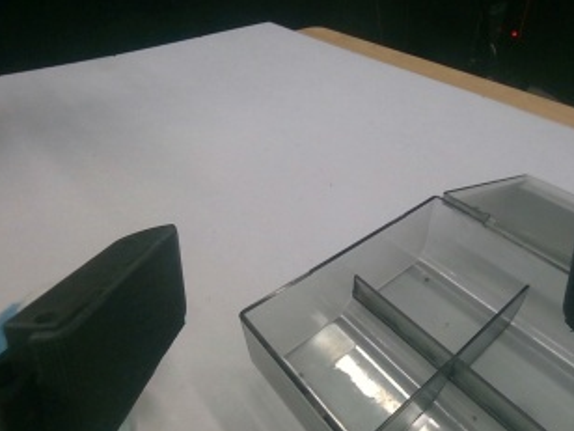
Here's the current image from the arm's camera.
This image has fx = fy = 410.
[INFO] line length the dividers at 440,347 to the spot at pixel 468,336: 3 cm
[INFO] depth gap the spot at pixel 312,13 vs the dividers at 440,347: 107 cm
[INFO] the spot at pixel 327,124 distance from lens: 38 cm
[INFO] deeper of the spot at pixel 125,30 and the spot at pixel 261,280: the spot at pixel 125,30
